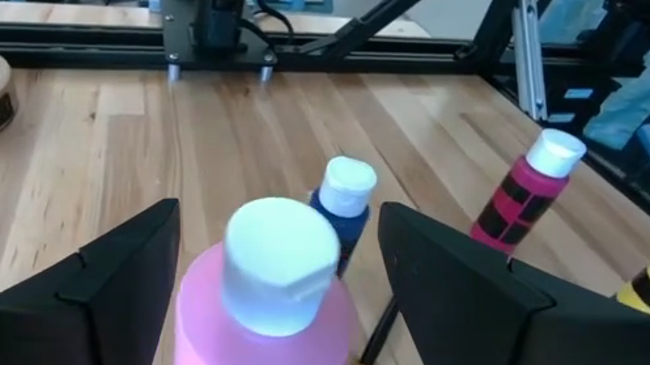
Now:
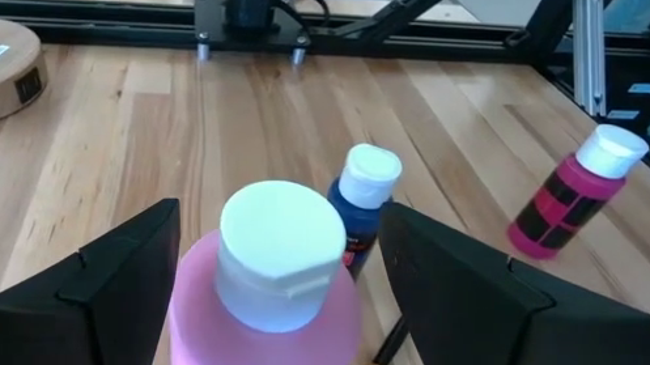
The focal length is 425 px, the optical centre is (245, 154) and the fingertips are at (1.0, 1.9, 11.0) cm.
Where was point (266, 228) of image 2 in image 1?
[269, 239]
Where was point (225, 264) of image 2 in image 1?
[230, 275]
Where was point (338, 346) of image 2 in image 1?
[334, 348]
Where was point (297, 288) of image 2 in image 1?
[303, 293]
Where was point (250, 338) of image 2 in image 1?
[255, 342]
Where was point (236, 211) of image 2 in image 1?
[240, 225]
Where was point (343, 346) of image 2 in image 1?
[338, 347]
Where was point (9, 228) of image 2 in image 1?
out of view
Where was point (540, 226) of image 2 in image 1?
[500, 224]
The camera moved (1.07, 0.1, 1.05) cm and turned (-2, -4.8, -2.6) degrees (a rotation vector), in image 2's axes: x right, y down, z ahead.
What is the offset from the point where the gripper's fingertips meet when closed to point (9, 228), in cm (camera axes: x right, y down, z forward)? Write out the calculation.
In image 1: out of view, so can't triangulate
Depth by eye ≈ 27.3 cm
Right of the camera = (x − centre x) × depth ÷ focal length = (9 − 245) × 27.3 ÷ 425 = -15.2 cm
Down from the camera = (y − centre y) × depth ÷ focal length = (228 − 154) × 27.3 ÷ 425 = 4.8 cm
Offset = (right, down, depth) − fingertips = (-15.2, 4.8, 27.3) − (1.0, 1.9, 11.0) = (-16.2, 2.9, 16.3) cm
Between the fingers? no
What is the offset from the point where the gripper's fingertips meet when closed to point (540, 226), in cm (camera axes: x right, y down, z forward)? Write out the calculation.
In image 1: (500, 224)
Lens distortion: small
With the camera's turn undone = (500, 224) rotated by (2, 4.8, 2.6) degrees = (546, 225)
Shift in x = 546 − 540 = 6 px, too small to triangulate
Depth by eye ≈ 28.3 cm
Right of the camera ≈ 19.9 cm
Down from the camera ≈ 4.9 cm
Offset = (right, down, depth) − fingertips = (19.9, 4.9, 28.3) − (1.0, 1.9, 11.0) = (18.9, 3.0, 17.3) cm
Between the fingers? no
